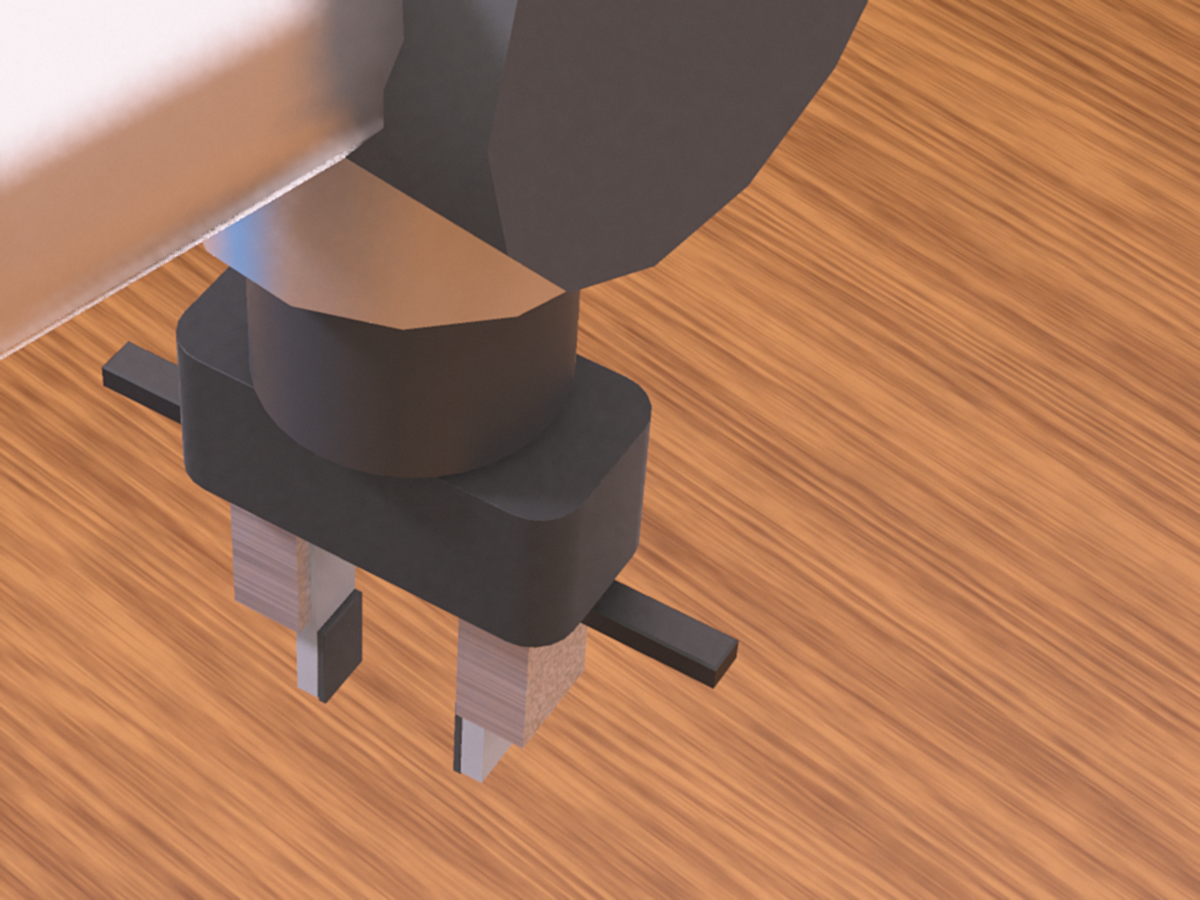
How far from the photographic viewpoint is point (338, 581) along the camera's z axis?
0.618 m

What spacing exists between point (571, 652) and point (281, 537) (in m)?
0.057

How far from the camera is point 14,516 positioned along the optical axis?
1907 mm

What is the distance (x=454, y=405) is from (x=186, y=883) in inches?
49.17

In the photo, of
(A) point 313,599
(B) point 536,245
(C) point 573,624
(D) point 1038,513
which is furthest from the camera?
(D) point 1038,513

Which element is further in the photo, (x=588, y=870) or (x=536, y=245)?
(x=588, y=870)

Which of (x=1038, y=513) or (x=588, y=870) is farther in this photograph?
(x=1038, y=513)

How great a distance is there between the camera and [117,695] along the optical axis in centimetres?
182.1

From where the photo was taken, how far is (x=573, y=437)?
552 millimetres

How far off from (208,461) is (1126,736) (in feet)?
4.349

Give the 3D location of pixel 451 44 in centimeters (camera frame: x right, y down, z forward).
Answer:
(-1.9, -5.2, 41.8)

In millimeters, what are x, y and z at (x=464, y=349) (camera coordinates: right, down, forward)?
(-22, -16, 519)

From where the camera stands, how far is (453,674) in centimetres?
184.5

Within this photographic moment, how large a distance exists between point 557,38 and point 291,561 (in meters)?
0.199

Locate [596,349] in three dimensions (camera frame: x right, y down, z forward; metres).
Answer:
(-0.002, -0.063, 2.026)

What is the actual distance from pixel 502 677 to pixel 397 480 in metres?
0.054

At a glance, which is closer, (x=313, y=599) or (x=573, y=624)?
(x=573, y=624)

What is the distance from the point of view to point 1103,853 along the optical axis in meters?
1.785

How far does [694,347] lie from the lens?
2.032m

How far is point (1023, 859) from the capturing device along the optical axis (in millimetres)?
1779

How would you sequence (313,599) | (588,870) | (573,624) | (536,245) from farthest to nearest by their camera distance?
(588,870) > (313,599) > (573,624) > (536,245)

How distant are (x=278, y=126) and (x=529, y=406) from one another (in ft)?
0.449

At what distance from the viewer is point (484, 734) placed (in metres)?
0.611
